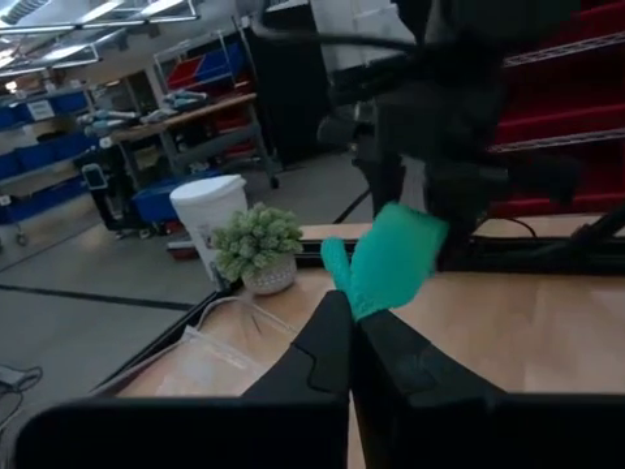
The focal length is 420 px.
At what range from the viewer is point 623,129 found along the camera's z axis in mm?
1584

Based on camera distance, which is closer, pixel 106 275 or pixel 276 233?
pixel 276 233

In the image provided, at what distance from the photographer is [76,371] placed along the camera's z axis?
2165 millimetres

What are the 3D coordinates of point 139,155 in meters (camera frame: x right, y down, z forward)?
(-1.497, -0.682, 3.643)

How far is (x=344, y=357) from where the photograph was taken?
2.76 inches

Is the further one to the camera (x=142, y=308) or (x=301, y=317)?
(x=142, y=308)

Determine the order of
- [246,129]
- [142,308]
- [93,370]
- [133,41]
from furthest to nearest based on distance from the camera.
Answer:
[133,41]
[246,129]
[142,308]
[93,370]

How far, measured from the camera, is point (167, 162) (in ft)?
11.734

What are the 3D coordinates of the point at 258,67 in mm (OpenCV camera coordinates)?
(-581, -1789, 4510)

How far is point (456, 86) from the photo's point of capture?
263 millimetres

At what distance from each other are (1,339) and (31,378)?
2.620 ft

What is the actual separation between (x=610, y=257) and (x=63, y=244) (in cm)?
512.4

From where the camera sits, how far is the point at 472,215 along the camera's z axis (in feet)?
0.984

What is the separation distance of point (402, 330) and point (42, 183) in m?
5.426

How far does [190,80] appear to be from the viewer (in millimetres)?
4729

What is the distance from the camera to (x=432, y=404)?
0.055 metres

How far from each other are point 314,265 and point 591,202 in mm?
1462
